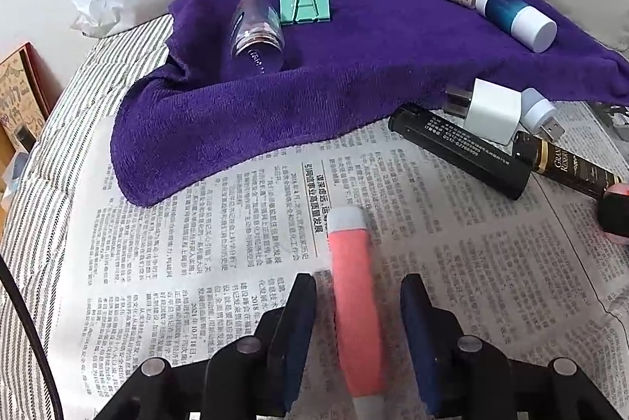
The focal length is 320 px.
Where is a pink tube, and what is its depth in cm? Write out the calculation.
Location: (357, 310)
Edges: (334, 319), (379, 315)
Apparent size = √((379 − 334)² + (319 − 315)²) = 45 px
True size ≈ 1.6 cm
Distance = focal length × true size ÷ apparent size = 320 × 1.6 ÷ 45 = 11.4 cm
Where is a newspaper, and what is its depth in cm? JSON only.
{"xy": [179, 257], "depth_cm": 13.0}
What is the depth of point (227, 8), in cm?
24.0
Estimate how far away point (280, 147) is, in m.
0.164
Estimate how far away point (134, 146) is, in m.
0.130
